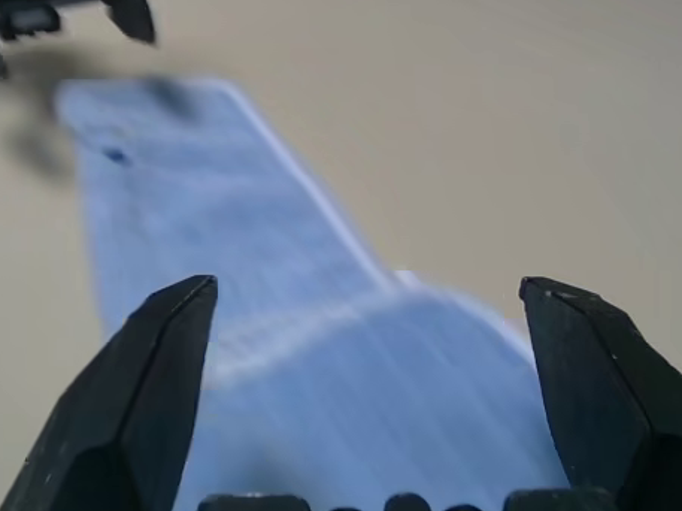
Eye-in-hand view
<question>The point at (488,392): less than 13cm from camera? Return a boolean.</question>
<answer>False</answer>
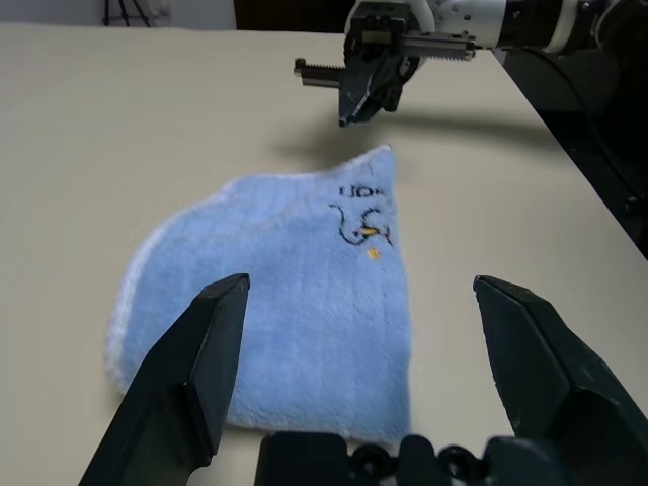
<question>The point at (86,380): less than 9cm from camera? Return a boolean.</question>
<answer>False</answer>
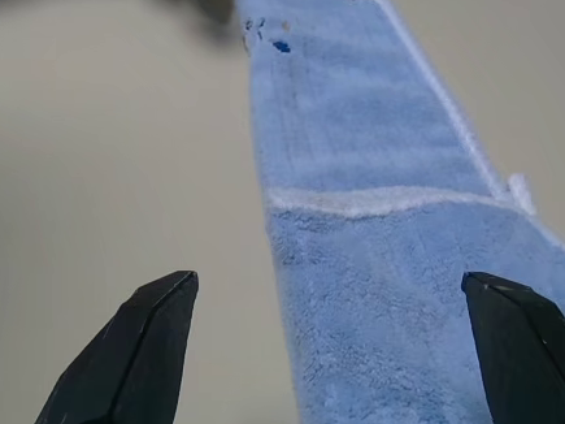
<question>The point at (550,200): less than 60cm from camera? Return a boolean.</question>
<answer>True</answer>
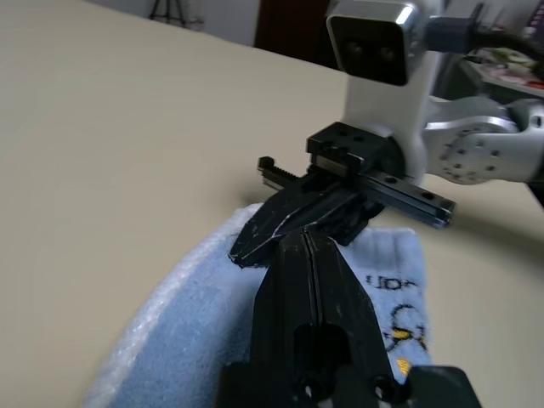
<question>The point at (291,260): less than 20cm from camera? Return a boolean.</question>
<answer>True</answer>
